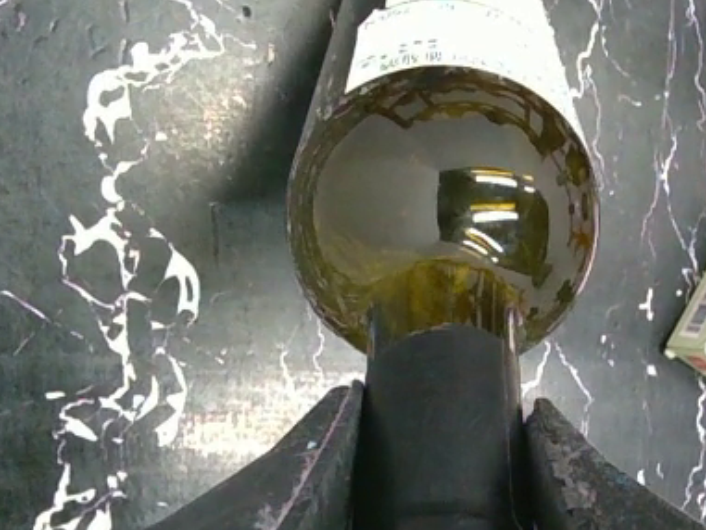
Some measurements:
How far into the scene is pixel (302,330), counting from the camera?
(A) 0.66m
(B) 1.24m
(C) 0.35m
C
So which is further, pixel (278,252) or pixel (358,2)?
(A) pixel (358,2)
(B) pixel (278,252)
B
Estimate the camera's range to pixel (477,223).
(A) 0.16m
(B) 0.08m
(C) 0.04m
A
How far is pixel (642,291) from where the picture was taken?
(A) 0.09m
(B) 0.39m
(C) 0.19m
B
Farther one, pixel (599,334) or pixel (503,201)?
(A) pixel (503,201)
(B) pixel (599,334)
B
